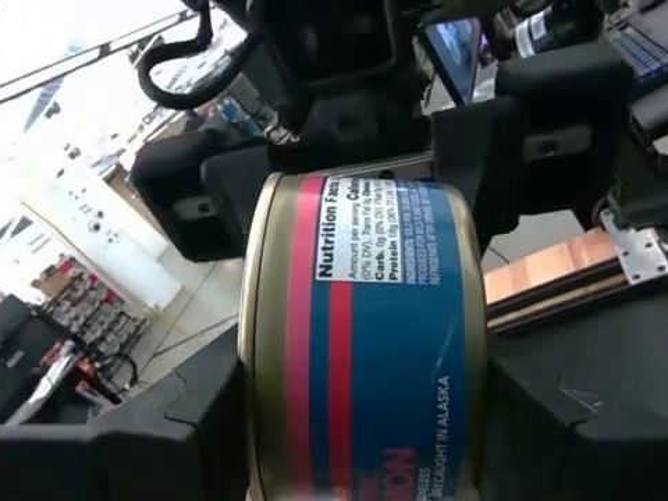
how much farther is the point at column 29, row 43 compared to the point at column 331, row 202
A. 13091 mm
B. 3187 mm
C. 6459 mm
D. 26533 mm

B.

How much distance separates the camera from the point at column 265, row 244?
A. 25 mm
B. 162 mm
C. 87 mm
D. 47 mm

C.

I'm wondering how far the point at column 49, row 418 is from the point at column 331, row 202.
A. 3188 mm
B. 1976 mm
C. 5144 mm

A.

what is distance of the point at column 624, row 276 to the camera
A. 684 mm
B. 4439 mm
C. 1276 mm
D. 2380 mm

A.

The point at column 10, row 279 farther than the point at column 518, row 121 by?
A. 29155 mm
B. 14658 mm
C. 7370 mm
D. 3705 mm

D.

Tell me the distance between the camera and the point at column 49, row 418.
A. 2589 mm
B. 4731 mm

A.

